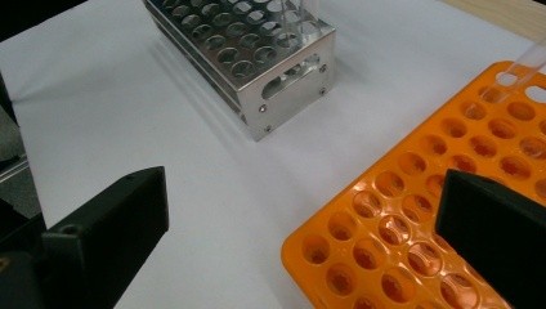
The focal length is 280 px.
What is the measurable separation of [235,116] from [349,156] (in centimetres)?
12.6

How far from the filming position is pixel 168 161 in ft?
0.93

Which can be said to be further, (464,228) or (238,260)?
(238,260)

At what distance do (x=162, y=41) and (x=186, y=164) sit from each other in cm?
20.6

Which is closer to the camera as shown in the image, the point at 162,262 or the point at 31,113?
the point at 162,262

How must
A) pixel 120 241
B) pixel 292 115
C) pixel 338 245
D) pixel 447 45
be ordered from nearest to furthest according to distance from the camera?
pixel 120 241
pixel 338 245
pixel 292 115
pixel 447 45

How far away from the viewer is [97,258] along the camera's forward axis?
2.37 inches

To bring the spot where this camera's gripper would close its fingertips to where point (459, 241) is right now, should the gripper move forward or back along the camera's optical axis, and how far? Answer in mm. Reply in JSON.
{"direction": "back", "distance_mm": 31}

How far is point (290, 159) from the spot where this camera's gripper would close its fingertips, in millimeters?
153

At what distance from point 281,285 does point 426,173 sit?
133mm

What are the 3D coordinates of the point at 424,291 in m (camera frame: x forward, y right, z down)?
(0.156, 0.085, 0.077)

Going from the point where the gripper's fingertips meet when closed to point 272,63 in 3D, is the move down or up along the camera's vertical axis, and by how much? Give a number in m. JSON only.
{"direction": "up", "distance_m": 0.080}

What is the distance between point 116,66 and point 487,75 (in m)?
0.41

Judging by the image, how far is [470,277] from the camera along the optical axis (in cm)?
15.6

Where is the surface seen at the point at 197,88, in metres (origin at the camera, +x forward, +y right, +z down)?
(0.330, -0.089, -0.078)

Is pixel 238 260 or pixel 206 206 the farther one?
pixel 206 206

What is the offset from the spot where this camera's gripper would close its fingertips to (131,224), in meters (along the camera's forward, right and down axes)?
(-0.040, -0.045, 0.012)

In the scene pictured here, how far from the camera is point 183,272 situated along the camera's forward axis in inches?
8.95

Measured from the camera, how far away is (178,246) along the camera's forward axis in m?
0.24

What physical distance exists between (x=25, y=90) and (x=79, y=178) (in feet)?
0.62

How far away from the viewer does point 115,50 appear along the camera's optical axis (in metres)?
0.39

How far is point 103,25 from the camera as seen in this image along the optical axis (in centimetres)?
42.5

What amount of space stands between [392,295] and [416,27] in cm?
30.3

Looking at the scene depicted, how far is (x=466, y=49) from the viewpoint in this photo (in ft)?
0.98

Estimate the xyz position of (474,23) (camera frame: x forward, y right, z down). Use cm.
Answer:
(31.8, 23.1, -14.9)

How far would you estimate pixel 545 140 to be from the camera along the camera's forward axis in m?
0.19

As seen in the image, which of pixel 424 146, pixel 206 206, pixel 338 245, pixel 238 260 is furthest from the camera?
pixel 206 206
